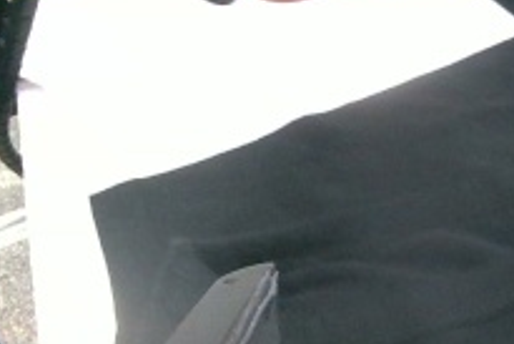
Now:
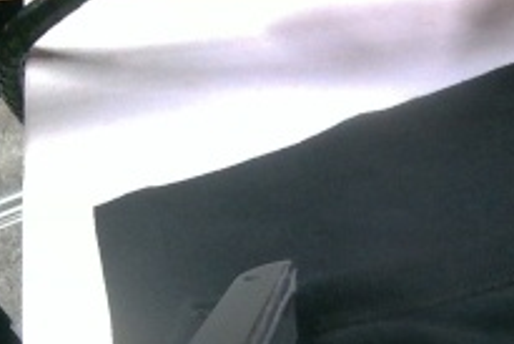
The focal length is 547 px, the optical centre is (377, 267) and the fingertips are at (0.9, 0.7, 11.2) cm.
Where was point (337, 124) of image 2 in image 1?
[288, 123]
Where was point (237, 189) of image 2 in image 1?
[215, 180]
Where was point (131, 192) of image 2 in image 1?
[120, 183]
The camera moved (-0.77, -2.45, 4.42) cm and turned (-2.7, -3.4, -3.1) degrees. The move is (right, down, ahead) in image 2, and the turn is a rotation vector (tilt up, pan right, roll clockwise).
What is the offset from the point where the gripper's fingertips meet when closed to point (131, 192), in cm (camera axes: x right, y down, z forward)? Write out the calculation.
Match in image 1: (120, 183)
Lens distortion: small
Without the rotation = (120, 183) rotated by (2.7, 3.4, 3.1) degrees = (162, 146)
Parallax in y = 146 - 192 = -46 px
Pixels from centre = 146 - 267 = -121 px
Depth = (focal length * move down - pixels from centre * move ahead) / parallax = (547 * (-2.45) - (-121) * 4.42) / (-46) = (-1340.15 - (-534.82)) / (-46) = -805.33 / (-46) = 17.5 cm
Right of the camera = (x - centre x) * depth / focal length = (131 - 377) * 17.5 / 547 = -7.9 cm
Down from the camera = (y - centre y) * depth / focal length = (192 - 267) * 17.5 / 547 = -2.4 cm
From the fingertips = (right, down, depth) - fingertips = (-7.9, -2.4, 17.5) - (0.9, 0.7, 11.2) = (-8.8, -3.1, 6.3) cm
Between the fingers? no
